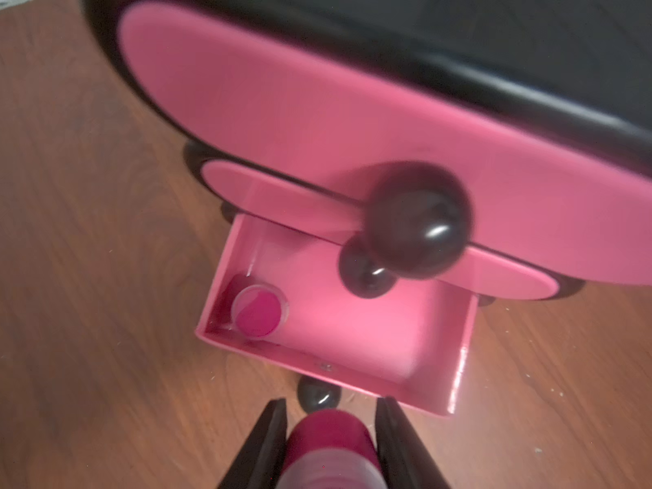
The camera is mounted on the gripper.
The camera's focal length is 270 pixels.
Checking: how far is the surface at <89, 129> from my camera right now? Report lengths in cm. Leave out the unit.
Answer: 24.2
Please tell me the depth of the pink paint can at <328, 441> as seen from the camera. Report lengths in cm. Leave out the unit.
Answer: 7.0
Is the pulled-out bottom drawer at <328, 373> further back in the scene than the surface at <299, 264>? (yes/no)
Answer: no
